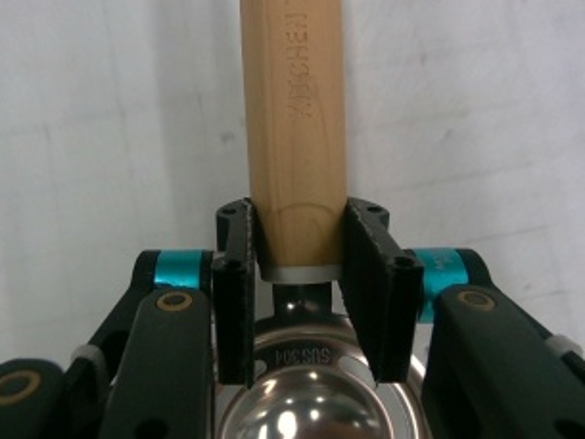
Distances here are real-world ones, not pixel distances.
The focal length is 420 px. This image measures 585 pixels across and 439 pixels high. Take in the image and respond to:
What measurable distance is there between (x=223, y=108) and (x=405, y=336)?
0.087 meters

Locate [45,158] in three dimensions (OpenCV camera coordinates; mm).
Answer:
(-76, -19, 121)

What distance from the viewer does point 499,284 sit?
12.8 cm

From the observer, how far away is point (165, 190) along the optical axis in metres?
0.123

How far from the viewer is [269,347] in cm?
8.6

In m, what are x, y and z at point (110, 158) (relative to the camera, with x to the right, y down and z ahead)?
(-0.056, -0.019, 0.122)

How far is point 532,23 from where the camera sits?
138 millimetres

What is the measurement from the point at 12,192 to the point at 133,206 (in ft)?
0.123

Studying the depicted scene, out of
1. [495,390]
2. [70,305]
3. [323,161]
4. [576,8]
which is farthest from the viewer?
[576,8]

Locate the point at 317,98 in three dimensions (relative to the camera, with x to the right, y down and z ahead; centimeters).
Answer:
(0.5, -2.5, 8.6)

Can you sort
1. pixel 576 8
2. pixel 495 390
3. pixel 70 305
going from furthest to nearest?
pixel 576 8 → pixel 70 305 → pixel 495 390

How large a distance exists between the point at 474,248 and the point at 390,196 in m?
0.029

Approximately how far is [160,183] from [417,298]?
8.4 centimetres

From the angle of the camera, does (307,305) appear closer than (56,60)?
Yes

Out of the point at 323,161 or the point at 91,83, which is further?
the point at 91,83

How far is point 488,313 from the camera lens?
65mm

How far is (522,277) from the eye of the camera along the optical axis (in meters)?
0.129

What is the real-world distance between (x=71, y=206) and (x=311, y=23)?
0.086m

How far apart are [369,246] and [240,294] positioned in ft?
0.082

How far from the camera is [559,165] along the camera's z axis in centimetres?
13.4

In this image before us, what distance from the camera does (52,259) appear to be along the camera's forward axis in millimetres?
118

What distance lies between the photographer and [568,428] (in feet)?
0.150
